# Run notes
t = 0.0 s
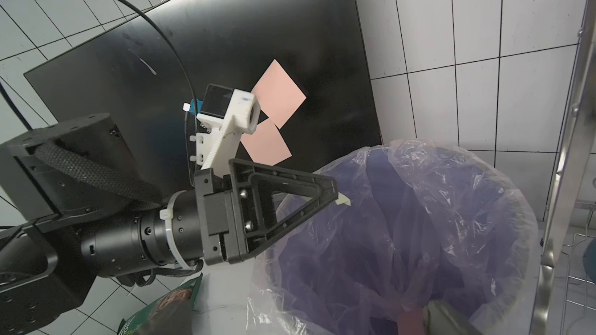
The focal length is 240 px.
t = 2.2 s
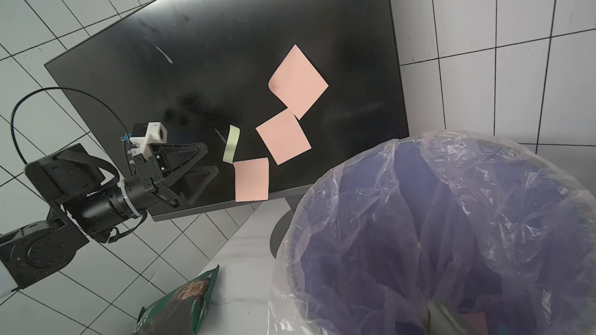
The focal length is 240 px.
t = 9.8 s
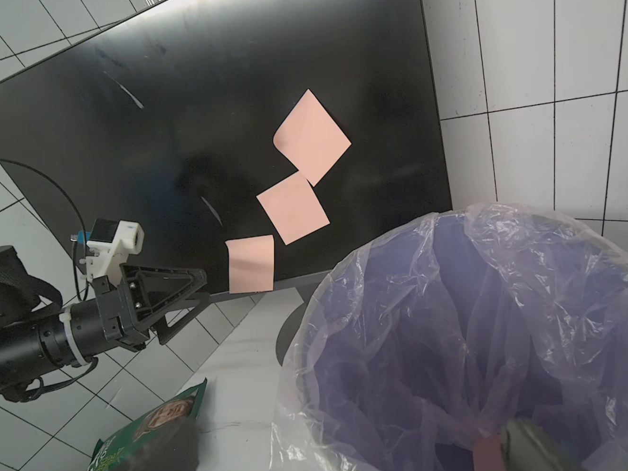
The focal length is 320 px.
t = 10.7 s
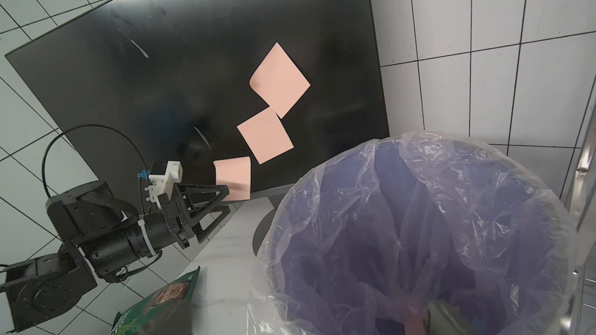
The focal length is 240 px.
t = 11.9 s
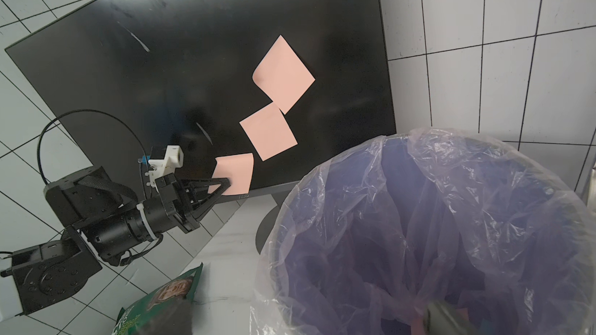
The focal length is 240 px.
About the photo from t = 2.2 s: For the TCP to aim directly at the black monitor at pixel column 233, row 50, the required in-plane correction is 12.3 centimetres to the left and 7.8 centimetres up.
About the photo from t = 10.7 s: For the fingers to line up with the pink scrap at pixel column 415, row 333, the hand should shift 14.0 centimetres to the right.
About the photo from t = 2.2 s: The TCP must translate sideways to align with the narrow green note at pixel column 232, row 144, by 15.2 centimetres to the left.
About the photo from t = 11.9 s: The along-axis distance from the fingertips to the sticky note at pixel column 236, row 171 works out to 32.4 centimetres.
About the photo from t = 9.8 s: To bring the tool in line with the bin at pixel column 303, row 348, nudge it left.
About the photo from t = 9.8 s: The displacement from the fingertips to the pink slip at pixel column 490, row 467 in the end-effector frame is 14.0 centimetres to the right, 23.9 centimetres down and 13.8 centimetres forward.
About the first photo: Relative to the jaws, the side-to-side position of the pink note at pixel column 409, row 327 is 14.0 centimetres to the right.
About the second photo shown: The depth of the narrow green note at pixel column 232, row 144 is 47.0 centimetres.
